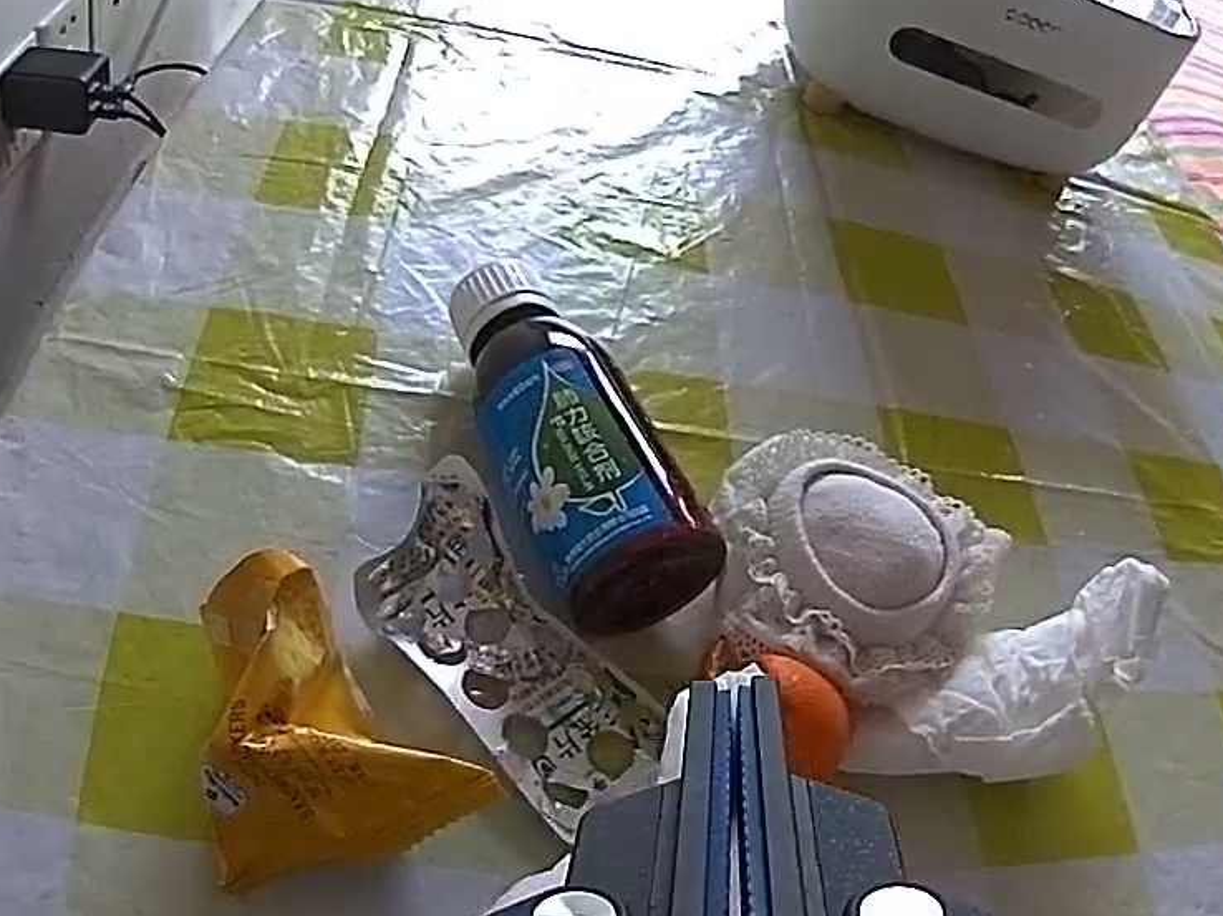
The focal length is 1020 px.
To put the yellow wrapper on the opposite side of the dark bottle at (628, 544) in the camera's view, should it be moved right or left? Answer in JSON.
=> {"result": "right"}
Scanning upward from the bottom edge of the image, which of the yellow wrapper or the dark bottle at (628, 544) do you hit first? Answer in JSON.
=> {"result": "the yellow wrapper"}
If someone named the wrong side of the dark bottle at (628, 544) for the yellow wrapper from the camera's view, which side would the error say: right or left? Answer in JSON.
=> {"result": "right"}
